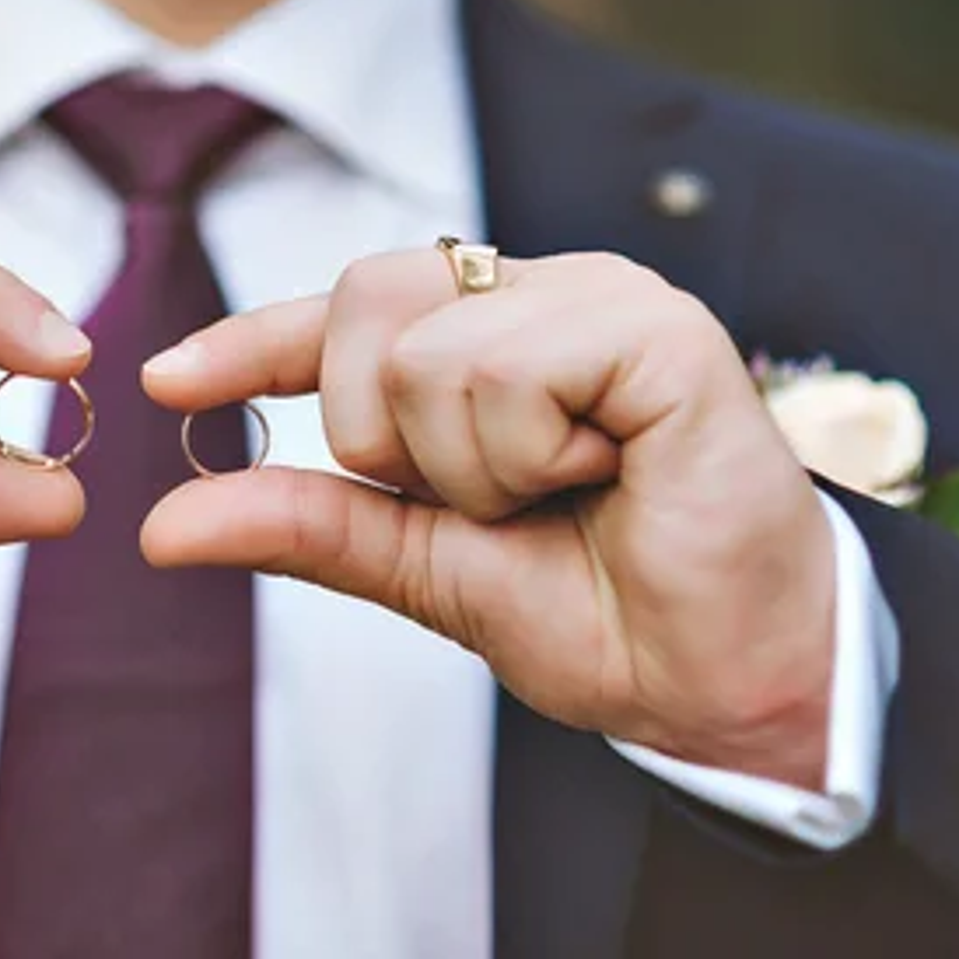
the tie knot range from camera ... 101.1 centimetres
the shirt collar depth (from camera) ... 102.3 centimetres
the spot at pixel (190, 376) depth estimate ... 80.7 centimetres
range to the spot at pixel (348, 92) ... 102.2 centimetres
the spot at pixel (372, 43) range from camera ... 103.4 centimetres
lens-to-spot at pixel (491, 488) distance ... 82.0 centimetres
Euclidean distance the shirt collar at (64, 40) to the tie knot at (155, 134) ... 3.5 centimetres
